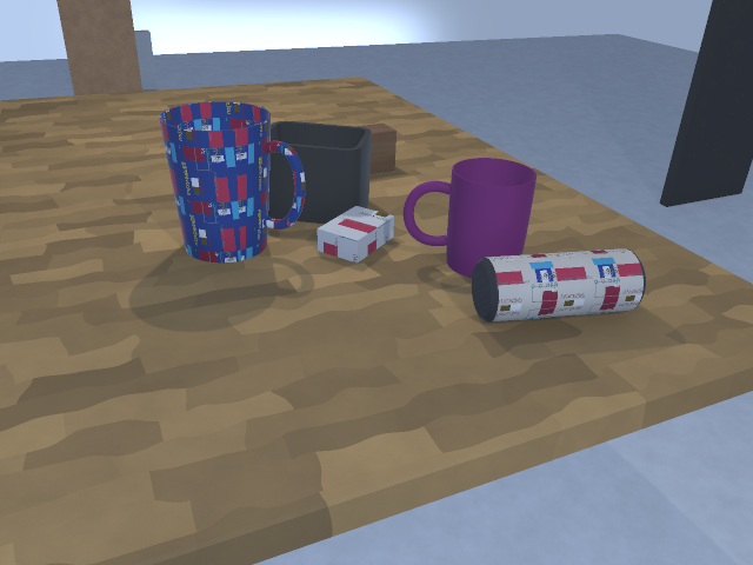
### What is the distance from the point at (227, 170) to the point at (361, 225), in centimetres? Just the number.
14

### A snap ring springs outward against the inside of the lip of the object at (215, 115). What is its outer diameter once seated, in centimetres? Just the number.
9

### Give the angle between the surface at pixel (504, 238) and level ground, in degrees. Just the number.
88

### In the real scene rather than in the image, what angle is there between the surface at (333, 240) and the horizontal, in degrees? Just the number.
89

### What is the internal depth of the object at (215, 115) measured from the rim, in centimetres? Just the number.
12

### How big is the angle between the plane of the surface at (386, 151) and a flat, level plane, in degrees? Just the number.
90

